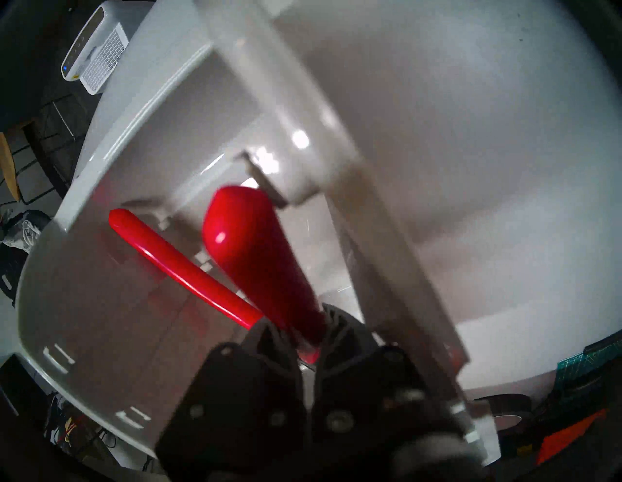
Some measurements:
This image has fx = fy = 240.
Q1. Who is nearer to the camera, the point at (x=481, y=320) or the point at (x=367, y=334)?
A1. the point at (x=367, y=334)

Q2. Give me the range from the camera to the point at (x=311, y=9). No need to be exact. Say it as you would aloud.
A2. ten centimetres

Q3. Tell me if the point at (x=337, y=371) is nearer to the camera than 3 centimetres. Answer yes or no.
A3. no

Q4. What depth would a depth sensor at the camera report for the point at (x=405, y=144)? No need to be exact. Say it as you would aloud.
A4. thirteen centimetres

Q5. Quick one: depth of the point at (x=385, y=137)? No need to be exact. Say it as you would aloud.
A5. thirteen centimetres

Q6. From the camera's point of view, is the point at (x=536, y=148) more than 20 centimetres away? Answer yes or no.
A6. no

